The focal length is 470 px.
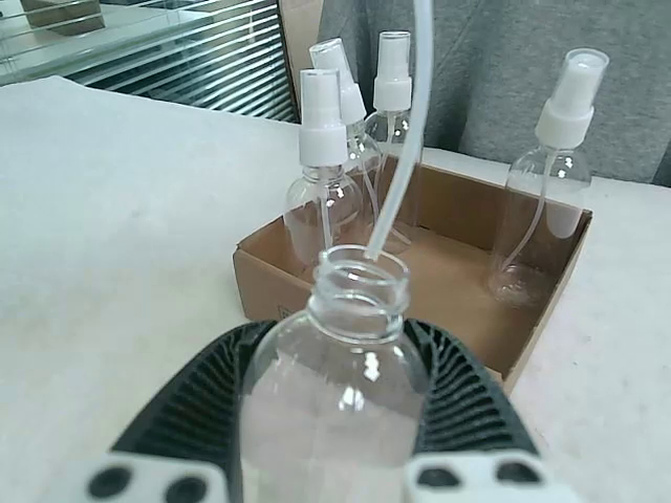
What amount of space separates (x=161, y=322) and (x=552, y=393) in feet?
0.757

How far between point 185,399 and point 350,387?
0.033 metres

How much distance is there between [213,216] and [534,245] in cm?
25.2

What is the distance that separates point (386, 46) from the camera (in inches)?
10.12

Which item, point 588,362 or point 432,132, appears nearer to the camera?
point 588,362

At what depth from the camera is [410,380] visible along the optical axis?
0.101 m

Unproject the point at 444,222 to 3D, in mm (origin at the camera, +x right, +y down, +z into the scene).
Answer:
(74, -22, 350)

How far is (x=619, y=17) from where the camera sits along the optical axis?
0.369 m

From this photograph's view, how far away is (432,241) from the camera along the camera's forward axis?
0.352m

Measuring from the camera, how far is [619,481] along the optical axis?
20.9cm

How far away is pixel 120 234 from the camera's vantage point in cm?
37.5

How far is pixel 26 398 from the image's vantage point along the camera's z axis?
0.828 ft

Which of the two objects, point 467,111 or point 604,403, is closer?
point 604,403

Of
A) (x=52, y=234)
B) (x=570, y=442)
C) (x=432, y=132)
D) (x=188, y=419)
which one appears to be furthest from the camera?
(x=432, y=132)

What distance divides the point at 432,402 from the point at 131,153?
1.569 ft

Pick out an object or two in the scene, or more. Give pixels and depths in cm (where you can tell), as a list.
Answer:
- open bottle (336, 419): 9.9 cm
- slanting dip tube (420, 100)

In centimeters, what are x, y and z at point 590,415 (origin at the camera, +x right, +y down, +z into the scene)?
(12.2, 8.1, 23.5)

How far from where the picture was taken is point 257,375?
10.6 centimetres
